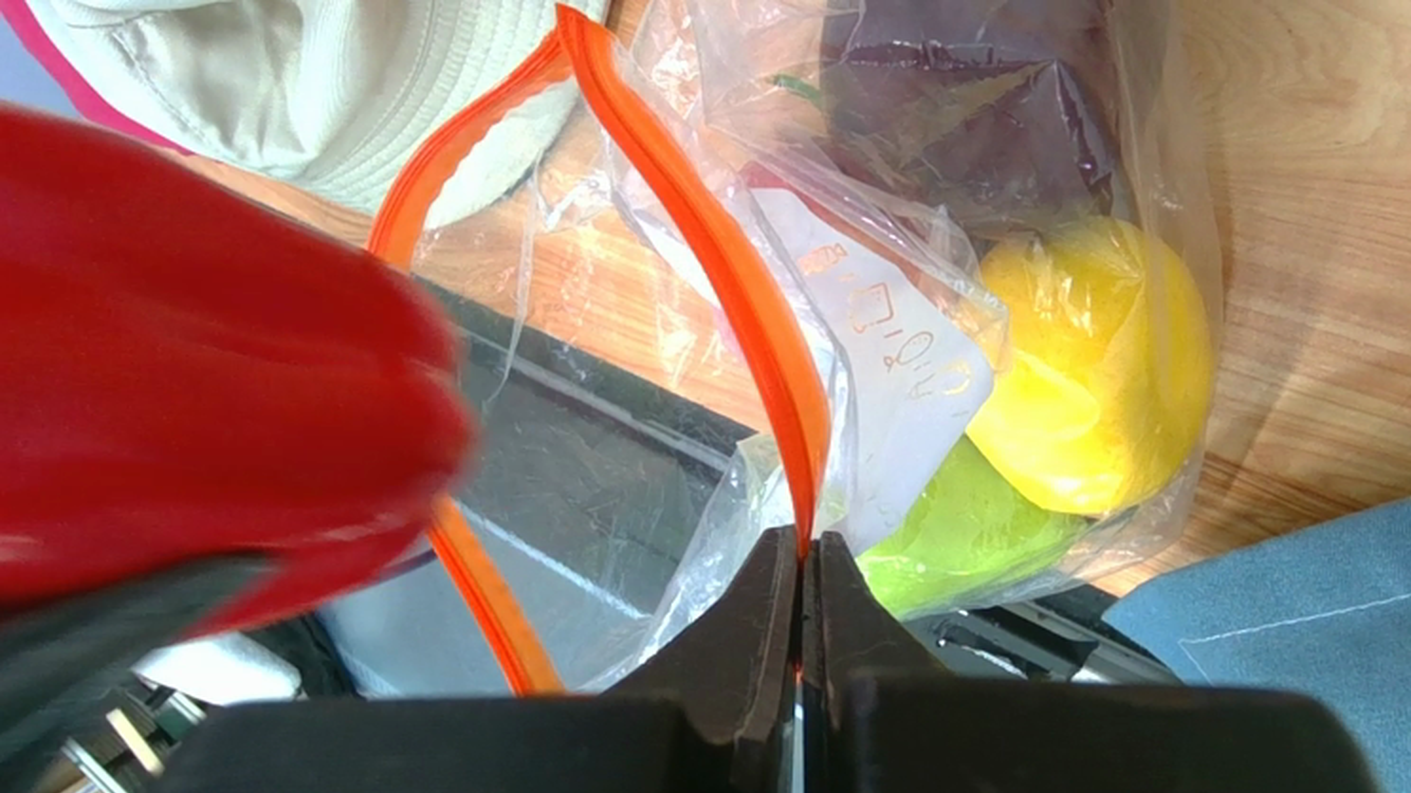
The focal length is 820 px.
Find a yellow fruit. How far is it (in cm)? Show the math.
Pixel: (1085, 427)
Edge pixels: (1082, 513), (1106, 218)
Apparent span = √((1106 − 1082)² + (513 − 218)²) = 296 px
True span ≈ 6.9 cm
Distance from the camera = focal length × true span ÷ apparent span = 820 × 6.9 ÷ 296 = 19.1 cm
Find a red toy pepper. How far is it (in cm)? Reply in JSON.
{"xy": [232, 412], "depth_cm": 10.7}
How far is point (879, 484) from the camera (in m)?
0.150
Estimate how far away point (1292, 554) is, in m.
0.197
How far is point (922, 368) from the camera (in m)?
0.152
